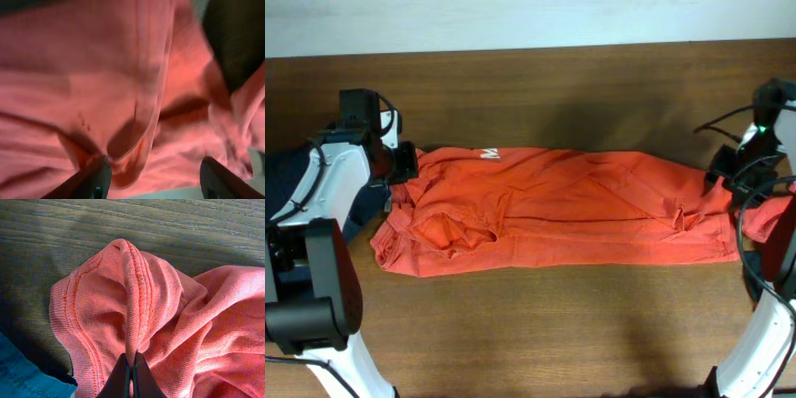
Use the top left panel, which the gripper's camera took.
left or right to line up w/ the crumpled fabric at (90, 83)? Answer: left
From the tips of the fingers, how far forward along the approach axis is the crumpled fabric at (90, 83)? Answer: roughly 4.2 centimeters
